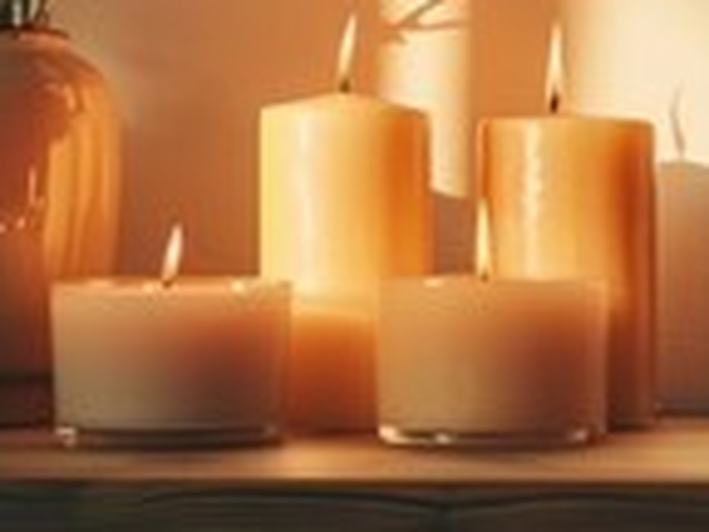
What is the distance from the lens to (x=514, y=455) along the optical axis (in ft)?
4.33

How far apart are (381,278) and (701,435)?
170mm

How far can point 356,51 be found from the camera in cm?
161

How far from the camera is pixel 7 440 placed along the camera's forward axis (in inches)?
54.9

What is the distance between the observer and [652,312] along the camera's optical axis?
145 cm

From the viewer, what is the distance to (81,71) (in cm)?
145

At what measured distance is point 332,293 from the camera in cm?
144

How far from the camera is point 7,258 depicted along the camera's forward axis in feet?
4.64

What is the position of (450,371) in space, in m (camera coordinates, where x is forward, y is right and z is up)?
(1.33, 0.04, -0.05)

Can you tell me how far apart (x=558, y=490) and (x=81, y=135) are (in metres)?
0.33

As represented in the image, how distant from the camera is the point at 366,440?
1.39 meters

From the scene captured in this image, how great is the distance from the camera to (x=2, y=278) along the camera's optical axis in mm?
1416

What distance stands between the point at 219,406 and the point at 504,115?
1.10 ft

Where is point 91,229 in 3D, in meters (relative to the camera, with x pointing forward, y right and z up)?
(1.45, -0.12, 0.02)

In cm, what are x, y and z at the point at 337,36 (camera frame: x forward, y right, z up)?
(162, -1, 12)
